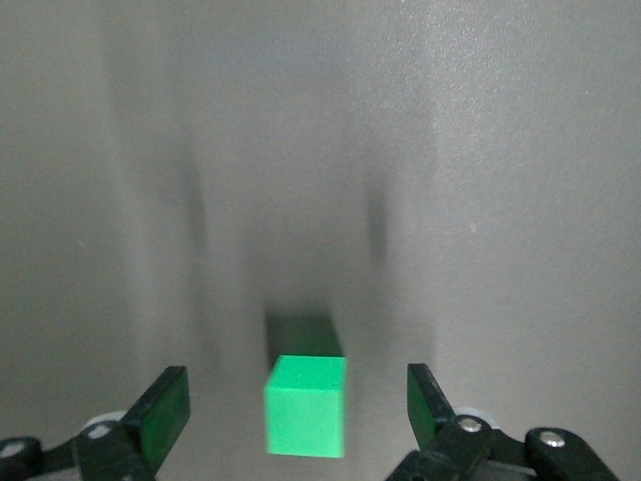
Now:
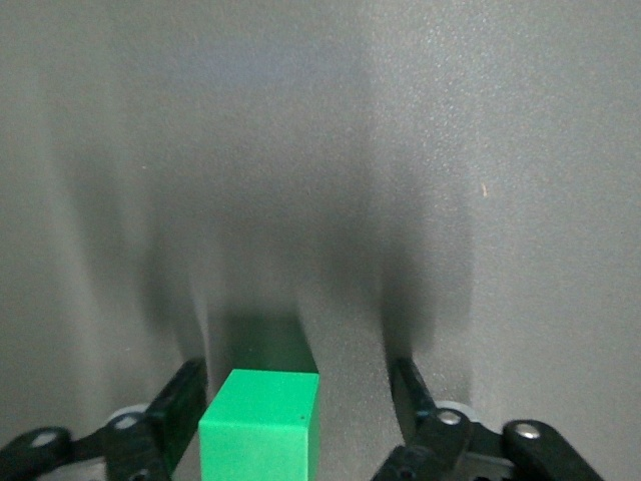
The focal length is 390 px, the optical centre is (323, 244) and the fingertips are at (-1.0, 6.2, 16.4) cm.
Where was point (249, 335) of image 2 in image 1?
[289, 329]
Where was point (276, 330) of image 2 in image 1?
[310, 324]
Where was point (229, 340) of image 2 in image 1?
[274, 333]
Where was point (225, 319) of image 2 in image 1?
[270, 316]
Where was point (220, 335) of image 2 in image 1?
[267, 329]
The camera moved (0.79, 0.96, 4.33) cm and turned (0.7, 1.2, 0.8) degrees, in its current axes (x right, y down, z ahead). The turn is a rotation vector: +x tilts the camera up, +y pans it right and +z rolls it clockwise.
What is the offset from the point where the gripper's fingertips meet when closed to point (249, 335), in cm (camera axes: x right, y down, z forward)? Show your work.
Match in image 1: (289, 329)
Lens distortion: small
With the camera's turn undone = (289, 329) rotated by (-0.7, -1.2, -0.8) degrees = (282, 335)
Parallax in x = 282 - 249 = 33 px
Pixels from centre = 282 - 323 = -41 px
Depth = (focal length × move right - pixels from centre × move ahead) / parallax = (390 × 0.79 - (-41) × 4.33) / 33 = (308.1 - (-177.53)) / 33 = 485.63 / 33 = 14.7 cm
Right of the camera = (x - centre x) × depth / focal length = (249 - 323) × 14.7 / 390 = -2.8 cm
Down from the camera = (y - centre y) × depth / focal length = (335 - 244) × 14.7 / 390 = 3.4 cm
From the fingertips = (right, down, depth) - fingertips = (-2.8, 3.4, 14.7) - (-1.0, 6.2, 16.4) = (-1.8, -2.8, -1.7) cm
Between the fingers? no
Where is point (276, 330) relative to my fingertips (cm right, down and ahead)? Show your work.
Match in image 1: (310, 324)
Lens distortion: small
With the camera's turn undone = (310, 324) rotated by (-0.7, -1.2, -0.8) degrees = (303, 329)
Parallax in x = 303 - 276 = 27 px
Pixels from centre = 303 - 323 = -20 px
Depth = (focal length × move right - pixels from centre × move ahead) / parallax = (390 × 0.79 - (-20) × 4.33) / 27 = (308.1 - (-86.6)) / 27 = 394.7 / 27 = 14.6 cm
Right of the camera = (x - centre x) × depth / focal length = (276 - 323) × 14.6 / 390 = -1.8 cm
Down from the camera = (y - centre y) × depth / focal length = (330 - 244) × 14.6 / 390 = 3.2 cm
From the fingertips = (right, down, depth) - fingertips = (-1.8, 3.2, 14.6) - (-1.0, 6.2, 16.4) = (-0.8, -3.0, -1.8) cm
Between the fingers? no
